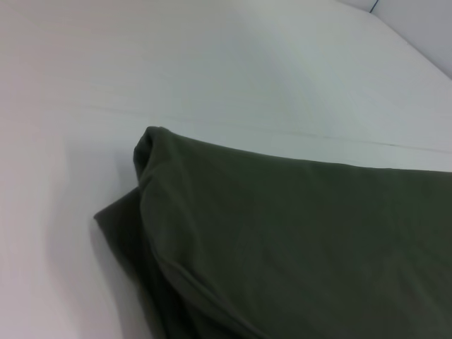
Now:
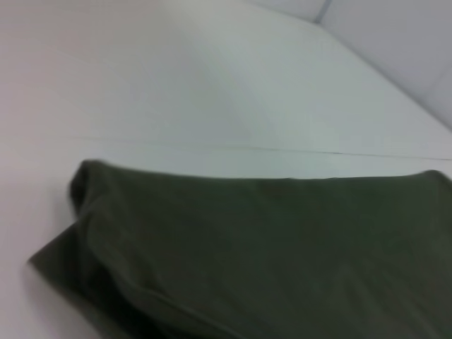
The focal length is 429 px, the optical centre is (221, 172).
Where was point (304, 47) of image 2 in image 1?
[358, 37]
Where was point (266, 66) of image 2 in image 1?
[319, 53]
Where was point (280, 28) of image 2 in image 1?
[335, 16]
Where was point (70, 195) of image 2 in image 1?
[135, 160]
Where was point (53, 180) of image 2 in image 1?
[117, 146]
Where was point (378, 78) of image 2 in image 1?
[433, 73]
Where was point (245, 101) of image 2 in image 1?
[297, 86]
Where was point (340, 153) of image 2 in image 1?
[392, 145]
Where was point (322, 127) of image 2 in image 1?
[374, 117]
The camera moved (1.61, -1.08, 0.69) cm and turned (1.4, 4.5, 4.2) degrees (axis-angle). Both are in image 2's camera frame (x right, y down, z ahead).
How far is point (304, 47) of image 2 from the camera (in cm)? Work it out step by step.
Same point in image 1: (358, 37)
Lens distortion: small
Corrected for the turn = (358, 37) rotated by (-1.4, -4.5, -4.2) degrees = (311, 43)
Disparity in x = 311 − 304 = 7 px, too small to triangulate
Depth ≈ 92.6 cm
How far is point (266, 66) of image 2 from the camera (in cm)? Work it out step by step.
Same point in image 1: (319, 53)
Lens distortion: small
Corrected for the turn = (319, 53) rotated by (-1.4, -4.5, -4.2) degrees = (275, 60)
Disparity in x = 275 − 266 = 9 px, too small to triangulate
Depth ≈ 72.6 cm
